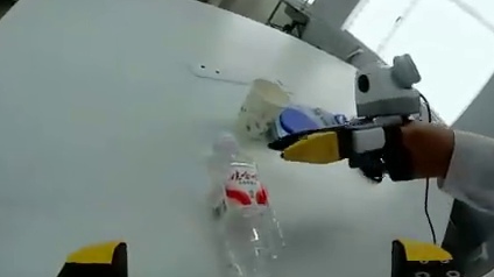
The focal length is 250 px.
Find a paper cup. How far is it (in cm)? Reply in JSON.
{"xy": [266, 101], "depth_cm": 34.5}
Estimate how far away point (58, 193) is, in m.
0.172
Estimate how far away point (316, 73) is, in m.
0.924
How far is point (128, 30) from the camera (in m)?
0.446
